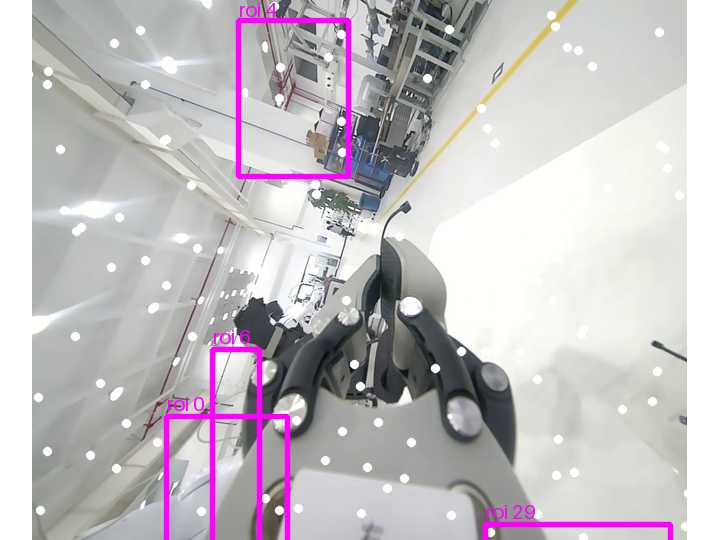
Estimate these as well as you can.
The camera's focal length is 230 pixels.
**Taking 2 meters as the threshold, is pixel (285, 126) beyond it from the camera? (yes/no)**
yes

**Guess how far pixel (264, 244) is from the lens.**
It's roughly 6.95 meters from the lens.

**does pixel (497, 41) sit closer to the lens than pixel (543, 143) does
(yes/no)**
no

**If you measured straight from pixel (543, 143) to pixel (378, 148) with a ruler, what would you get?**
Estimated: 3.20 meters.

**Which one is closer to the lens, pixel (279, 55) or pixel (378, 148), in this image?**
That's pixel (378, 148).

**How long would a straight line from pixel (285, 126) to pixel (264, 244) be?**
3.65 meters or so.

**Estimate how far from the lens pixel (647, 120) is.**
The camera is 0.23 meters from pixel (647, 120).

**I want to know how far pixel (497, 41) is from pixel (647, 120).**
Around 2.83 meters.

